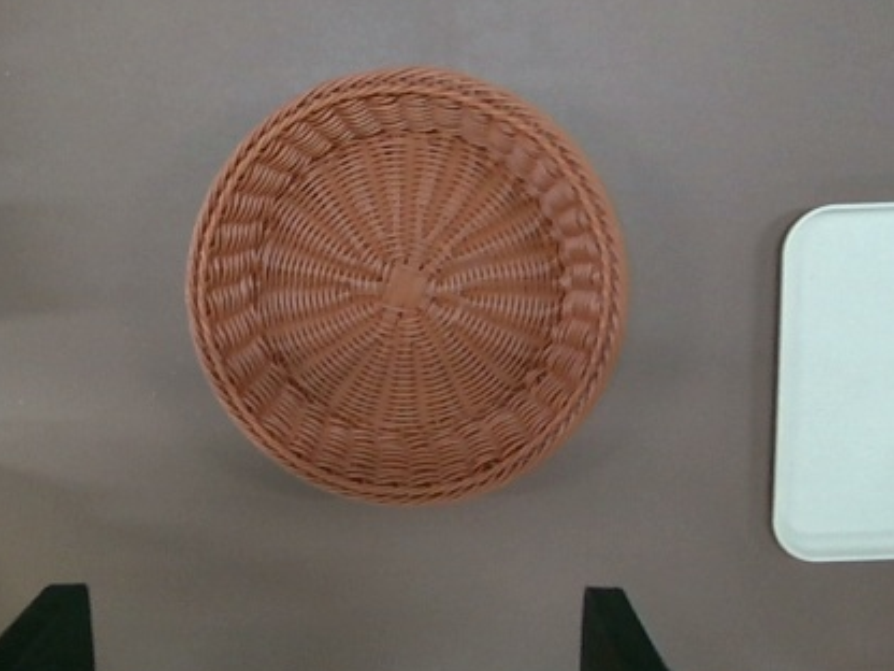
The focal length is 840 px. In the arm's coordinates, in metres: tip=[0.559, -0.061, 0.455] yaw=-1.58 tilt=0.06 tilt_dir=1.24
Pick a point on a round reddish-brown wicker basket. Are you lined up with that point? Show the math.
Round reddish-brown wicker basket: at (411, 278)
Spot straight below the gripper: (419, 313)
Gap right in the image: about -0.005 m
Gap up in the image: about 0.026 m
Image right, in the arm's axes = (cos(yaw), sin(yaw)) = (cos(-1.58), sin(-1.58)) = (-0.009, -1.000)
Image up, in the arm's axes = (-sin(yaw), cos(yaw)) = (1.000, -0.009)
Move = gap right * image right + gap up * image up = -0.005 * (-0.009, -1.000) + 0.026 * (1.000, -0.009) = (0.026, 0.005) m
New position = tip + move = (0.559, -0.061) + (0.026, 0.005) = (0.585, -0.056) m
Distance to move = sqrt(0.026^2 + 0.005^2) = 0.026 m
Lined up (within 0.02 m)? 0.026 >= 0.02, so no
